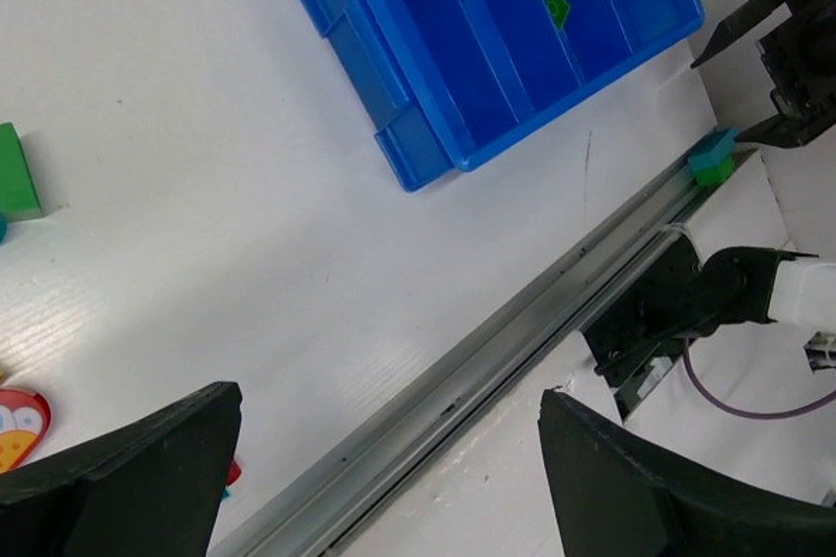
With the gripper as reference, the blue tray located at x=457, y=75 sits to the right.
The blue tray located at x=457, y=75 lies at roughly 452 mm from the camera.
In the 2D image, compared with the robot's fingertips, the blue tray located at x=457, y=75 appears higher.
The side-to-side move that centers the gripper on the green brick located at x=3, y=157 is 218 mm left.
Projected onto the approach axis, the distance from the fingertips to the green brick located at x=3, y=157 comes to 183 mm.
